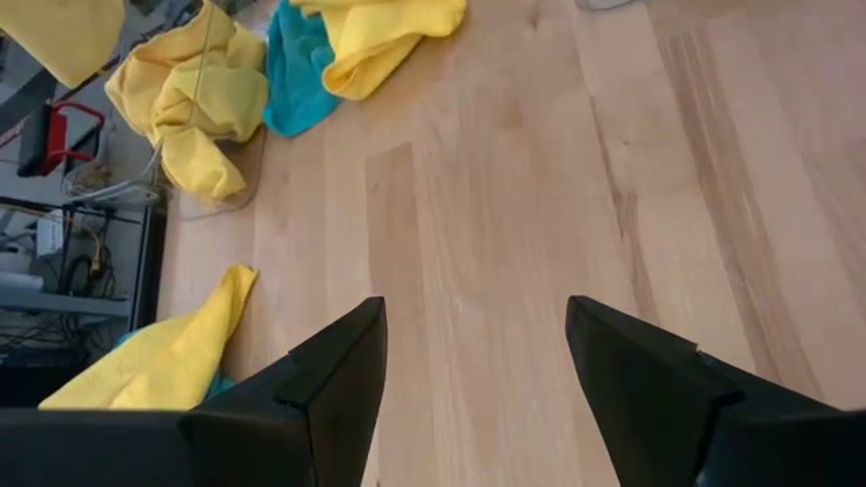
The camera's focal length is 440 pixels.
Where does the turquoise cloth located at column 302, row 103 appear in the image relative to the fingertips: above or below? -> Above.
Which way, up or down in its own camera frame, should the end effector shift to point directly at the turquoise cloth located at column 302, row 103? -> Up.
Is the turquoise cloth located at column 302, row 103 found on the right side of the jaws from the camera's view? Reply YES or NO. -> NO.
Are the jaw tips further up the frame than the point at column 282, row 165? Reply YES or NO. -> NO.
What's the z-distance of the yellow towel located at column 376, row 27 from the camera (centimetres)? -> Around 35.9 centimeters.
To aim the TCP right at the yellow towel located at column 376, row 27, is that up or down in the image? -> Up.
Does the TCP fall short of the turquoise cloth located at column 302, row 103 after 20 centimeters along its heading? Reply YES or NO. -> YES.
